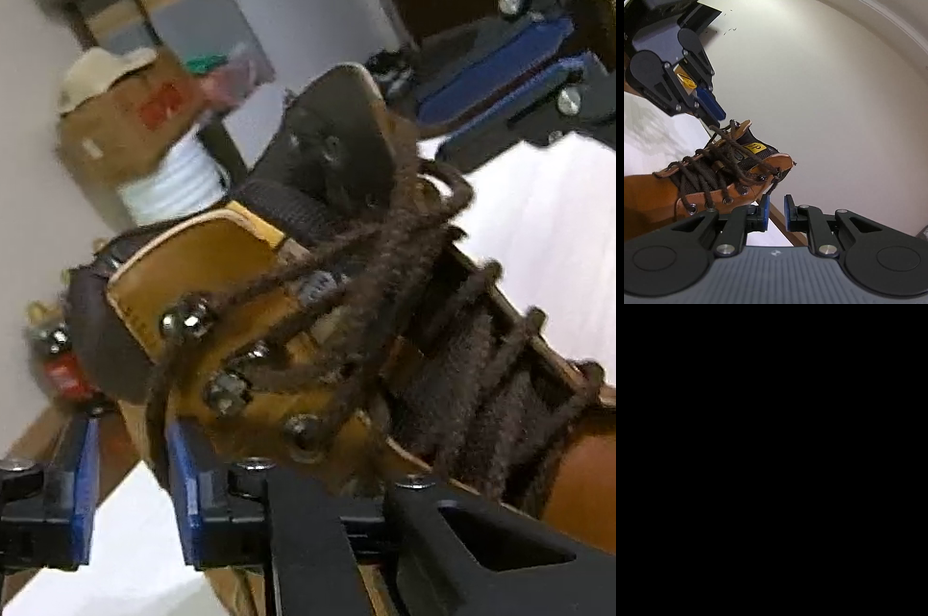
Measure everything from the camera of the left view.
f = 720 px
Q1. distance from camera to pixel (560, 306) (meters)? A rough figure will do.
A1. 0.4m

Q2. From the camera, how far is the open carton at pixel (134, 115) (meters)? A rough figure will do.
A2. 2.1m

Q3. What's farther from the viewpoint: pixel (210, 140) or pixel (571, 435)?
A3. Pixel (210, 140)

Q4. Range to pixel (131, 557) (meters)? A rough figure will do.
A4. 0.4m

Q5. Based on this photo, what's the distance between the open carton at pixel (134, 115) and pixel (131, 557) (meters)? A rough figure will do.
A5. 1.9m

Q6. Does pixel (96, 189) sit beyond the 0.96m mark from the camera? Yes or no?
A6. Yes

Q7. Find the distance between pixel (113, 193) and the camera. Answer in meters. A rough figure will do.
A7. 2.3m

